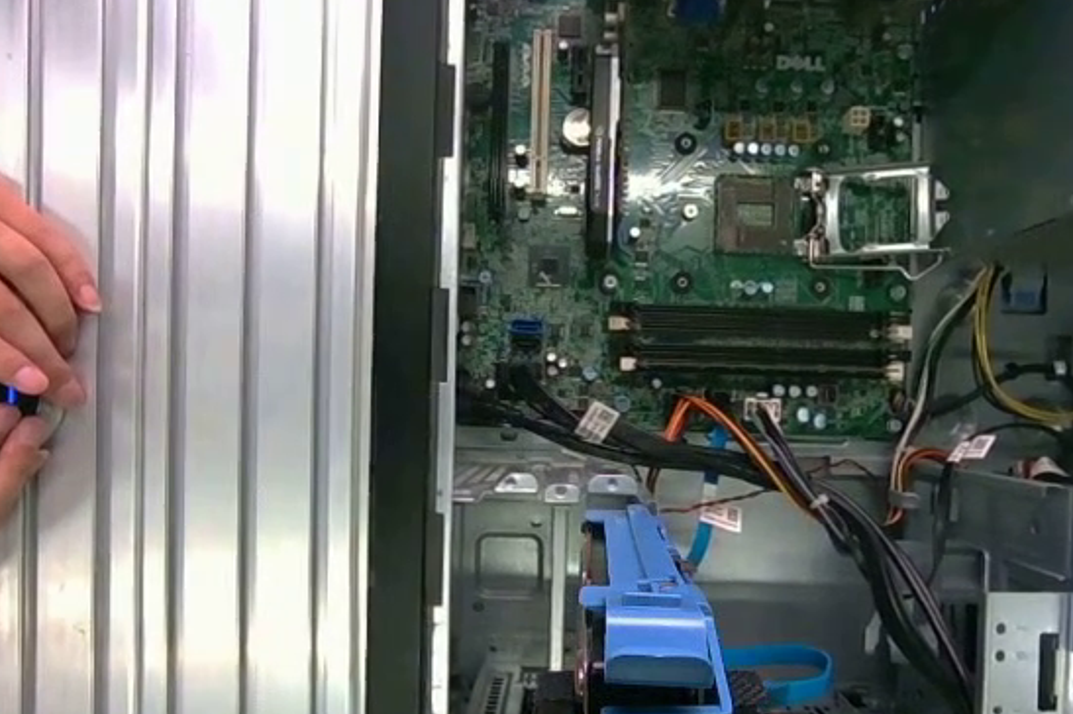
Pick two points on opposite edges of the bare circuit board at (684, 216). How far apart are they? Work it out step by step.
True size ≈ 20.8 cm
Endpoints: (673, 392), (699, 1)
Size in the image = sqrt((699 - 673)^2 + (392 - 1)^2) = 392 px
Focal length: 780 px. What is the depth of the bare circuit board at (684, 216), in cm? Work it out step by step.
Distance from the camera = focal length * true size / size in the image = 780 * 20.8 / 392 = 41.4 cm
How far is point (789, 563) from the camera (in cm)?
44.3
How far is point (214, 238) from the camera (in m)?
0.429
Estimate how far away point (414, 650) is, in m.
0.260
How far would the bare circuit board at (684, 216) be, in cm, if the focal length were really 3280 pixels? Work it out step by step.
Distance from the camera = focal length * true size / size in the image = 3280 * 20.8 / 392 = 174.0 cm
